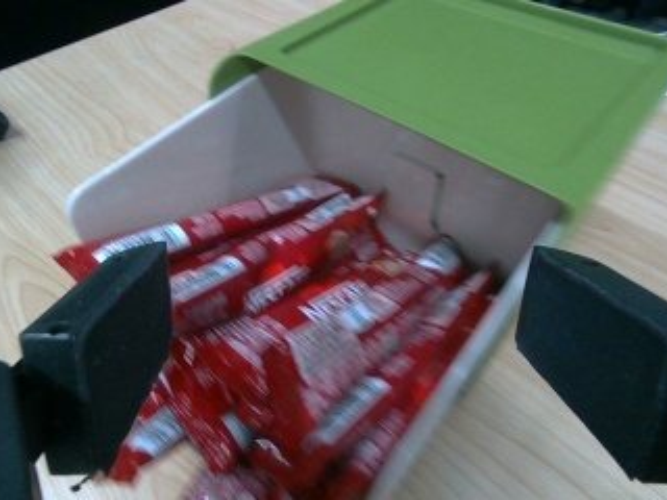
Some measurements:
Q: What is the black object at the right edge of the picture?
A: A gripper finger
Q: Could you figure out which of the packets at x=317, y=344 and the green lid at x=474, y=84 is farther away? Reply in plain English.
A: The green lid lies farther out.
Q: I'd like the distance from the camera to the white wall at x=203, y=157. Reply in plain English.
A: Roughly 19.6 centimetres.
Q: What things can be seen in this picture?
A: Red packets, a white box with a green lid, a wooden table, black gripper fingers
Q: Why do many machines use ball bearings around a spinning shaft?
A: They reduce friction so the shaft can turn smoothly with less wear.
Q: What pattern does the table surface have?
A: It has a light wood grain pattern.
